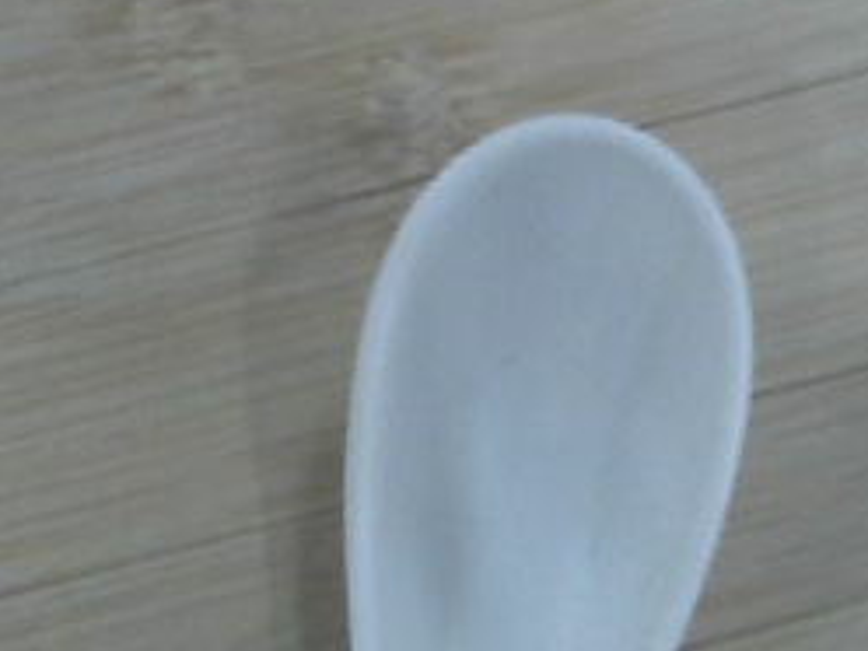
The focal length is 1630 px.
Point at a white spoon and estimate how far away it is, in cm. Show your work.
Pixel: (551, 390)
Opposite edges: (348, 596), (682, 627)
Apparent size = sqrt((682 - 348)^2 + (627 - 596)^2) = 335 px
Physical size: about 3.1 cm
Distance from the camera = focal length * physical size / apparent size = 1630 * 3.1 / 335 = 15.1 cm
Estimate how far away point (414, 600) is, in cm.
14.7
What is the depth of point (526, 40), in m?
0.170
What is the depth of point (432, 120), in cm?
16.6
